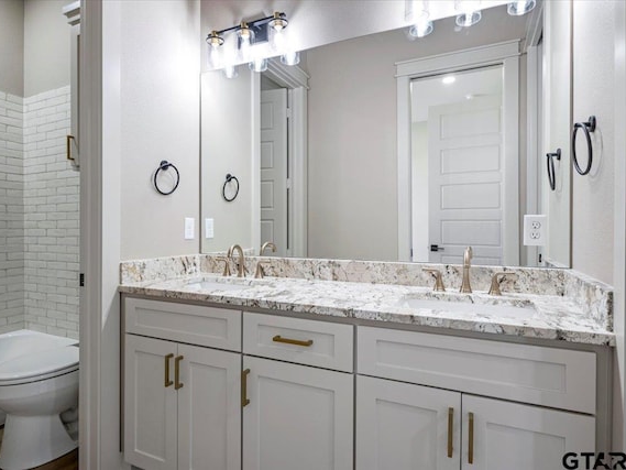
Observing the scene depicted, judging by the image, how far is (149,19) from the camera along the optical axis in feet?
5.88

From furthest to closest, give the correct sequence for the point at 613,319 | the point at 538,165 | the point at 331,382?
the point at 538,165 → the point at 331,382 → the point at 613,319

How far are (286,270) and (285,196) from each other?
39 cm

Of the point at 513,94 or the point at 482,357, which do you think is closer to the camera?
the point at 482,357

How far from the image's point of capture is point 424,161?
168 cm

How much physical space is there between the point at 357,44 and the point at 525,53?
0.72m

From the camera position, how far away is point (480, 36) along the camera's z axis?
1.59 m

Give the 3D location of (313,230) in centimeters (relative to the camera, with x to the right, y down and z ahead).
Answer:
(0, -2, 192)

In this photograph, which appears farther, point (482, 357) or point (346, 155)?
point (346, 155)

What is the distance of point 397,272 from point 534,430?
80cm

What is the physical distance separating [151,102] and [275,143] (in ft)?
2.09

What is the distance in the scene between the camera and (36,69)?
8.88 feet

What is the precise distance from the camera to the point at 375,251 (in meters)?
1.78

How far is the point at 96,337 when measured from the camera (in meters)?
1.58

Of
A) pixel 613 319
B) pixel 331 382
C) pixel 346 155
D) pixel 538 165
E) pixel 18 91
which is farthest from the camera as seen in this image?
pixel 18 91

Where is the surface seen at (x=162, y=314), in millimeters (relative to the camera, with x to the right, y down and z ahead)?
(-618, 324, 1542)

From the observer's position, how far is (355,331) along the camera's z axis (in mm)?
1211

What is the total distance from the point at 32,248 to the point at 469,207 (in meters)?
2.94

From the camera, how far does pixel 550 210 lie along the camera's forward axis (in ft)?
4.84

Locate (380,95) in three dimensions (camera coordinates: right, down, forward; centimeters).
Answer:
(31, -65, 178)

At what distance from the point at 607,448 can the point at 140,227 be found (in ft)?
5.98

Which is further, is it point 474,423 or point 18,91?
point 18,91

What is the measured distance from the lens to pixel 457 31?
161cm
